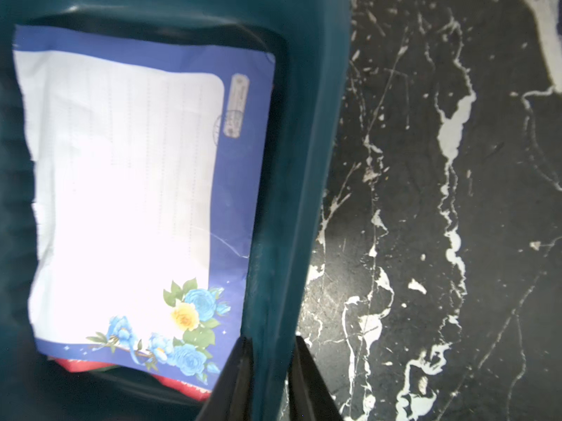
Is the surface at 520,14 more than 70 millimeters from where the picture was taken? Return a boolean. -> True
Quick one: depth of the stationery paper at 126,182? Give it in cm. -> 10.8 centimeters from the camera.
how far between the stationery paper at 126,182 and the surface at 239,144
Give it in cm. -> The distance is about 5.7 centimeters.
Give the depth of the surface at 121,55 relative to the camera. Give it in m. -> It's about 0.099 meters away.
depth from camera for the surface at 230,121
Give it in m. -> Close to 0.100 meters.
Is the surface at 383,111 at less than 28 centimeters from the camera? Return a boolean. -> True
